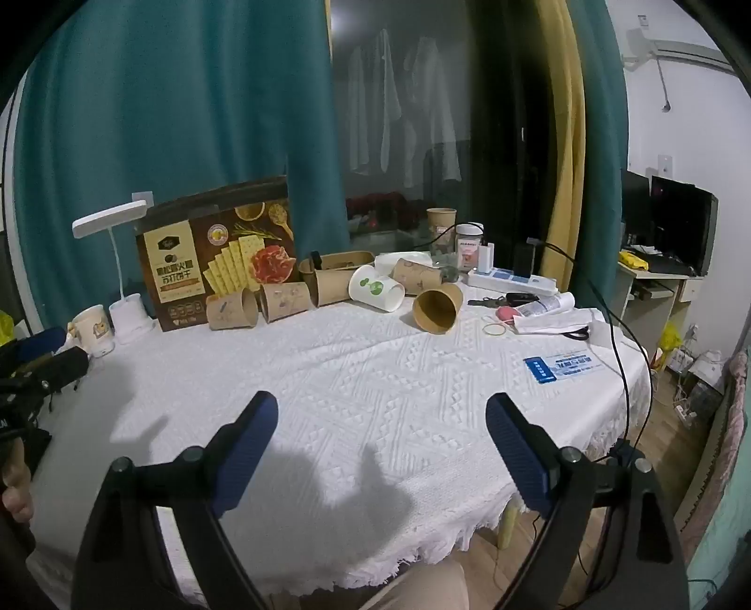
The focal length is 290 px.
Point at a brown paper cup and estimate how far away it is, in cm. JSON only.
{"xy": [436, 308], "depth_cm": 47.1}
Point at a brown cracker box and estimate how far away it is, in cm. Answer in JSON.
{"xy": [225, 240], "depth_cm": 47.6}
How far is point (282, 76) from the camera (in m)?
0.426
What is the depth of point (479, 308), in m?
0.507
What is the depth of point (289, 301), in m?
0.506
